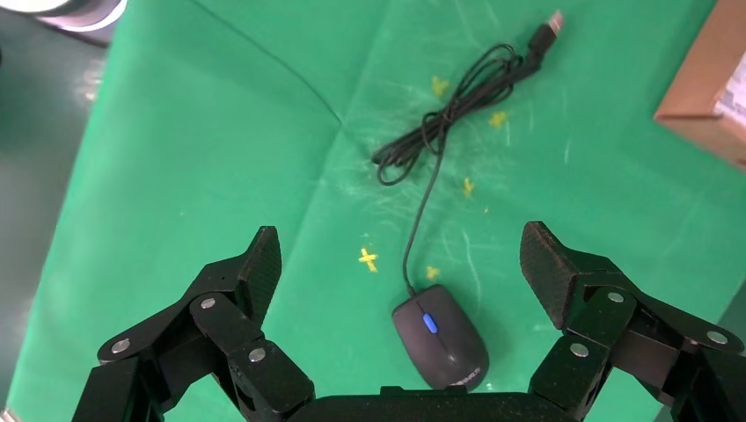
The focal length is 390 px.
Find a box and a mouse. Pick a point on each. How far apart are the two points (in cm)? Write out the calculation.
Box: at (700, 112), depth ≈ 28.7 cm
Mouse: at (442, 338), depth ≈ 31.6 cm
Gap in the image plane ≈ 26.2 cm
Depth gap = 31.6 - 28.7 = 2.9 cm
Straight-line distance = √(gap in the image plane² + depth gap²) = √(26.2² + 2.9²) = 26.4 cm
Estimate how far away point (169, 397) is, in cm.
9.3
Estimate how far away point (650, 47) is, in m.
0.309
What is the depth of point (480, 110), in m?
0.297
